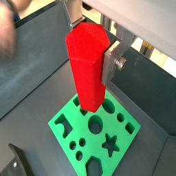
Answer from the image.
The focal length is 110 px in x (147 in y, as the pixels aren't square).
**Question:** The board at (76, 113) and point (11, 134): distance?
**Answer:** 25.9 centimeters

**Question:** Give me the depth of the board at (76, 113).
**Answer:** 38.6 centimeters

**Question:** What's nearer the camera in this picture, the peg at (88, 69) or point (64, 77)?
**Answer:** the peg at (88, 69)

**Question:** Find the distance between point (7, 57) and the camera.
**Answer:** 42.3 centimeters

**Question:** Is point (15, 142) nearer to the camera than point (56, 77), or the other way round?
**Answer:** point (15, 142)

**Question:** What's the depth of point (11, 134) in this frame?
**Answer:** 40.7 centimeters

